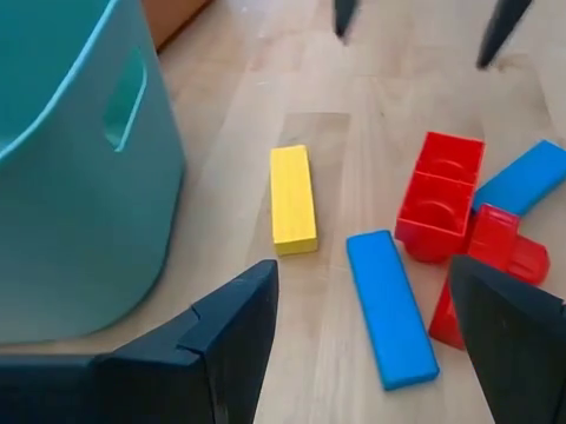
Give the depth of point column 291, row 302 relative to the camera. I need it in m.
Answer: 0.199m
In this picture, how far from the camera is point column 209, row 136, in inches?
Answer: 11.2in
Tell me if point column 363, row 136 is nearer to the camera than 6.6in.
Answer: No
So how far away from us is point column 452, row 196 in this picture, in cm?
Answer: 17.9cm
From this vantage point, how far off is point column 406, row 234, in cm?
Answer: 18.1cm
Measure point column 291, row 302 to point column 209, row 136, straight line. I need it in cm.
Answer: 14.6cm
